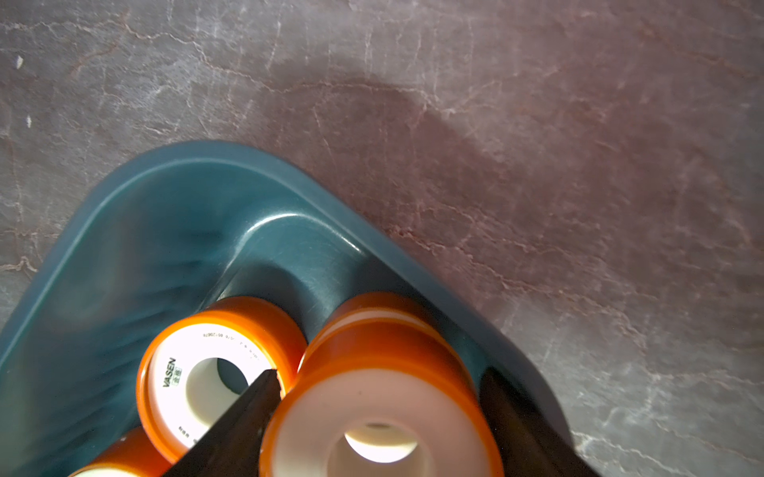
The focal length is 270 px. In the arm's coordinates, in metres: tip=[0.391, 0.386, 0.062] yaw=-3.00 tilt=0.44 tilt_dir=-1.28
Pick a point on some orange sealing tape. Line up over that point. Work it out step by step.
Orange sealing tape: pixel (322, 412)
Spot straight below the gripper: (384, 334)
Offset right in the picture ~ -0.013 m
Offset up in the picture ~ 0.006 m (as if seen from straight overhead; perspective puts the point's pixel below the landing spot)
Picture right, in the arm's axes = (cos(yaw), sin(yaw)) = (cos(-3.00), sin(-3.00)) = (-0.990, -0.141)
Picture up, in the arm's axes = (-sin(yaw), cos(yaw)) = (0.141, -0.990)
Move = offset right * picture right + offset up * picture up = -0.013 * (-0.990, -0.141) + 0.006 * (0.141, -0.990) = (0.014, -0.004) m
Target = tip + move = (0.391, 0.386) + (0.014, -0.004) = (0.405, 0.382) m
Distance to move = sqrt(0.014**2 + (-0.004)**2) = 0.015 m
Lined up before moving (within 0.02 m)? 0.015 < 0.02, so yes
